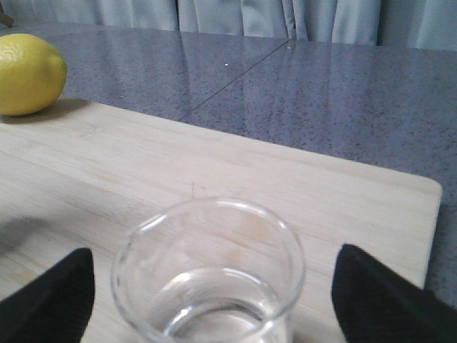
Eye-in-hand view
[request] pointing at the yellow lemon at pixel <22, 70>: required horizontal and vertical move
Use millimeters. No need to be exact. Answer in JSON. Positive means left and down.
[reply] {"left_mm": 153, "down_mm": -43}
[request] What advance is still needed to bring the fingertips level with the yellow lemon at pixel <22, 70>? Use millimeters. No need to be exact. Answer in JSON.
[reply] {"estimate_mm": 205}
